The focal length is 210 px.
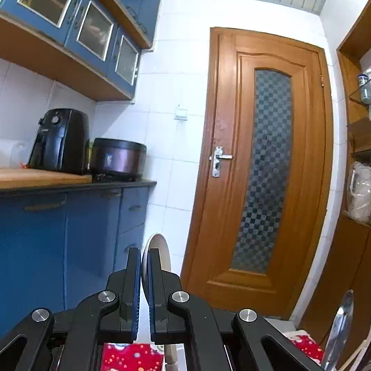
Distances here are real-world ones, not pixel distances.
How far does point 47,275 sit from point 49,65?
927 mm

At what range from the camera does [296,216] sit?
120.9cm

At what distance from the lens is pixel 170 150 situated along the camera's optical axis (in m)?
1.340

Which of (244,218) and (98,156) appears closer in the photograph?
(98,156)

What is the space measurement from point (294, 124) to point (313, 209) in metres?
0.533

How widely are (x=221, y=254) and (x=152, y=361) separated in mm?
1064

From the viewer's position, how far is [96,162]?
107.2 centimetres

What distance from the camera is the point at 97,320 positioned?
5.6 centimetres

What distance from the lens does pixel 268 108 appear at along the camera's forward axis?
122.0cm

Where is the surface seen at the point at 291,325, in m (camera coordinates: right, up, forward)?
(0.796, -0.937, 1.139)

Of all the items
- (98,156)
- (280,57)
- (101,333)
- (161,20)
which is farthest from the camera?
(161,20)

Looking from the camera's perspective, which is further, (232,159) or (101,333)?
(232,159)

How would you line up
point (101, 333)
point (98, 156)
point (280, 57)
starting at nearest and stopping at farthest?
point (101, 333) → point (98, 156) → point (280, 57)

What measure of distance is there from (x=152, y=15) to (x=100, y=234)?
1.534 meters

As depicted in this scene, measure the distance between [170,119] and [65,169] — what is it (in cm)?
77.6

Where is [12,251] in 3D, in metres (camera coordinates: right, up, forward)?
(-0.412, -0.159, 0.377)

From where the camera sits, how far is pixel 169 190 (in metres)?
1.349

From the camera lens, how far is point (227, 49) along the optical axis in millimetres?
1234

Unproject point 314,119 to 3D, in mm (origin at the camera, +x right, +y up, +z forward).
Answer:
(854, 424, 1171)

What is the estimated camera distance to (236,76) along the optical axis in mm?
1233

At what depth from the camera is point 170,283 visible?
0.287 ft

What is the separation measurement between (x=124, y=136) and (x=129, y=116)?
15.0 cm
